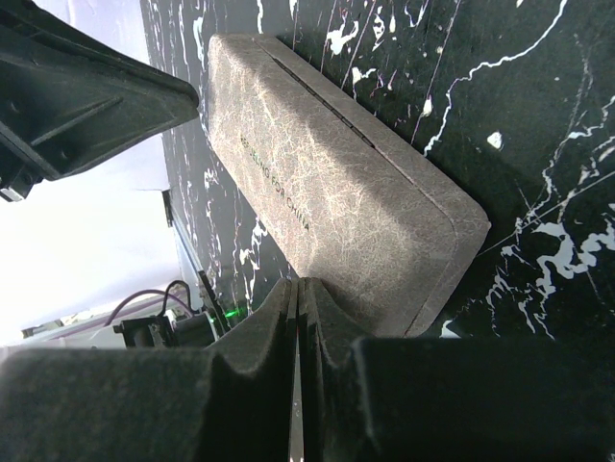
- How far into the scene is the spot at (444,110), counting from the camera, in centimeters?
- 11.7 centimeters
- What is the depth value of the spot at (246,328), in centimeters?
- 9.2 centimeters
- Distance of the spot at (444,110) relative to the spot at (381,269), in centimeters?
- 5.4 centimeters
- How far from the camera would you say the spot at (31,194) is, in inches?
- 24.4 inches
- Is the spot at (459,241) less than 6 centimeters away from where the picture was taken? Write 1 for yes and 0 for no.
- 0
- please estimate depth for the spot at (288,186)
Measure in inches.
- 5.8 inches
